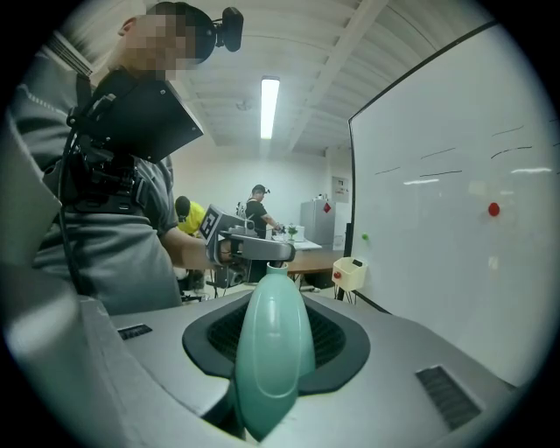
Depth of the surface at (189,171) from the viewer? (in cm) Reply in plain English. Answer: The surface at (189,171) sits 289.8 centimetres from the camera.
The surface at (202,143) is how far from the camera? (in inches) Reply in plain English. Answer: From where the picture was taken, the surface at (202,143) is about 114.8 inches away.
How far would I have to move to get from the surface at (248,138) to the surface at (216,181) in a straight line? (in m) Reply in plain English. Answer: As the crow flies, the surface at (248,138) to the surface at (216,181) is 1.431 metres.
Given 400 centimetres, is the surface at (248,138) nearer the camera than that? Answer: yes
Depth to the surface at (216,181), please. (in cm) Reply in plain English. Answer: In this image, the depth of the surface at (216,181) is roughly 304.0 centimetres.
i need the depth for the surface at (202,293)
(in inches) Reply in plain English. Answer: The estimated depth of the surface at (202,293) from the camera is 73.3 inches.
